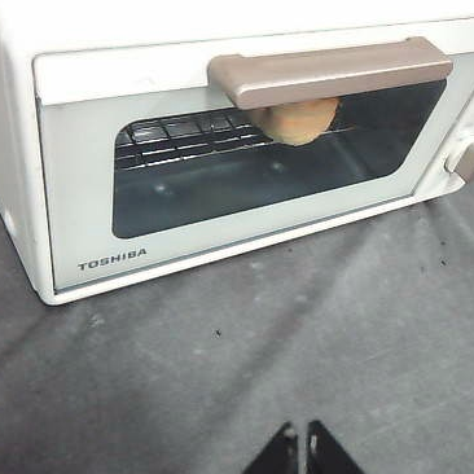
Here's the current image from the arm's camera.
- What is the depth value of the bread in metres?
- 0.362 metres
- What is the depth value of the bar handle in metres?
- 0.280 metres
- For alignment with the bar handle, is a left correction of the hand required?
- no
- Where do I need to move, side to side and up and down, to be pointing at the bread in metres?
- left by 0.001 metres, then up by 0.048 metres
- In the robot's wrist image, does the tool tip move up or down to aim at the bar handle?
- up
